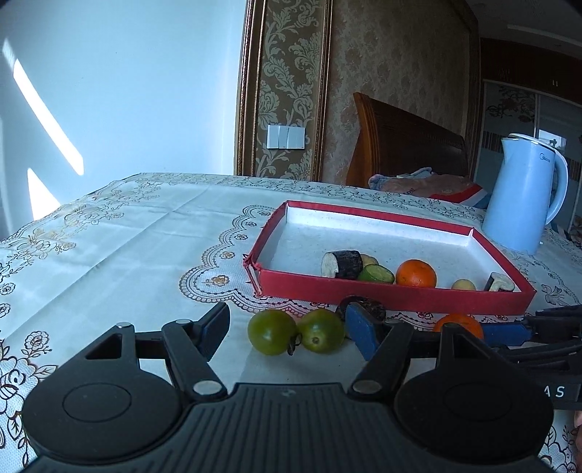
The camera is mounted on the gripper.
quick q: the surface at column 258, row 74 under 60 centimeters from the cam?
no
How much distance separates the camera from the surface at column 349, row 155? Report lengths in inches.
51.8 inches
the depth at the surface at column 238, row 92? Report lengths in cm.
80.9 centimeters
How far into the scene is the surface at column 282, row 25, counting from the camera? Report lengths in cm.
78.1 centimeters
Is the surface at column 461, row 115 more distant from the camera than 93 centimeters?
yes
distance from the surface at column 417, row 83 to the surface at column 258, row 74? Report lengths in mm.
1308 millimeters
